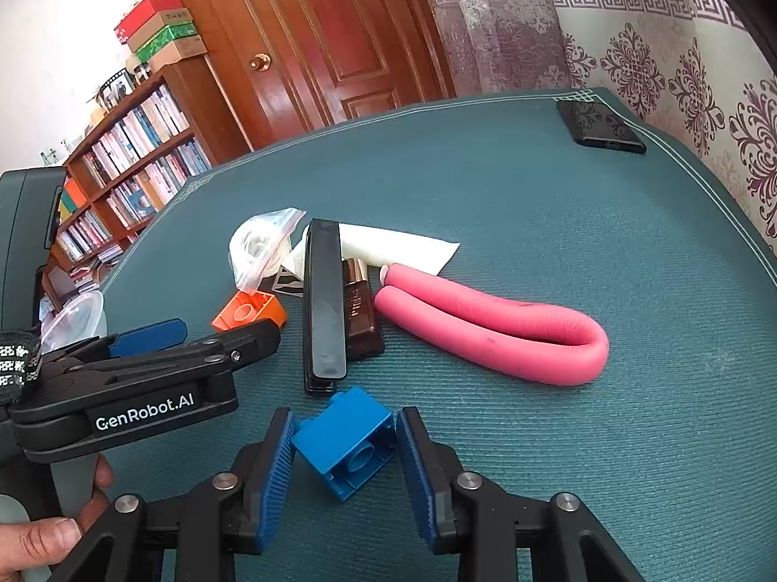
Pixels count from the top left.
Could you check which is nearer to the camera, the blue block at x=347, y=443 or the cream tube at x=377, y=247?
The blue block.
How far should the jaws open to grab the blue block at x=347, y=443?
1.2 in.
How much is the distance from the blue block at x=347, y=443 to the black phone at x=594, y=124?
15.0 in.
